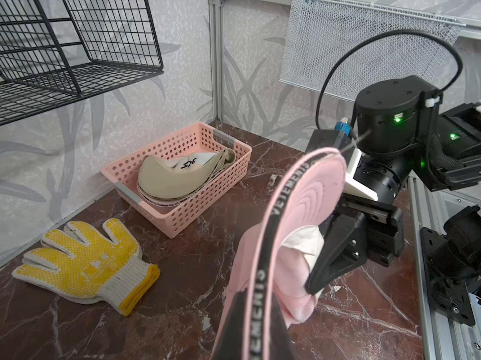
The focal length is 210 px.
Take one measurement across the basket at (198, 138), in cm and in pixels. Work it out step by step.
True size ≈ 22.7 cm
Edge pixels: (157, 139), (213, 203)
Size in the image = √((213 - 157)² + (203 - 139)²) = 85 px
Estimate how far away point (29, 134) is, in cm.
37.7
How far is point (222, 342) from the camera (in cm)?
6.5
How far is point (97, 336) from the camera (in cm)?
31.6
